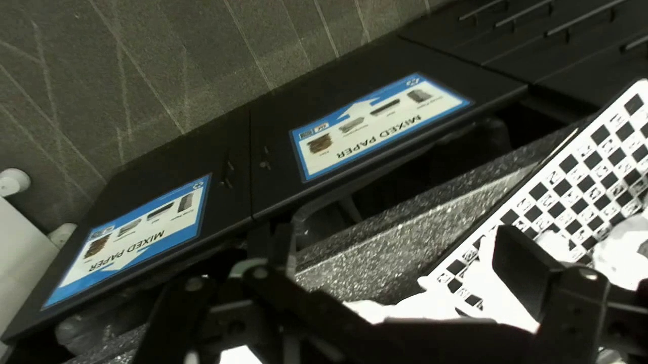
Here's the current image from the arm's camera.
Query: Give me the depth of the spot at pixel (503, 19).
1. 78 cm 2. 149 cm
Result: 1
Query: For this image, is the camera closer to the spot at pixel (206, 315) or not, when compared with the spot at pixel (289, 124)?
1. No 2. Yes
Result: 2
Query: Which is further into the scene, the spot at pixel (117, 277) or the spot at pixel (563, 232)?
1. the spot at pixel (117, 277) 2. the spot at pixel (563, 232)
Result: 1
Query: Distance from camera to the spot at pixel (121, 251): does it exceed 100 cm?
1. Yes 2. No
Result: 2
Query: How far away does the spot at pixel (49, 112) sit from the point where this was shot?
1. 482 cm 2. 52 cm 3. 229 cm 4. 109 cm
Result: 4
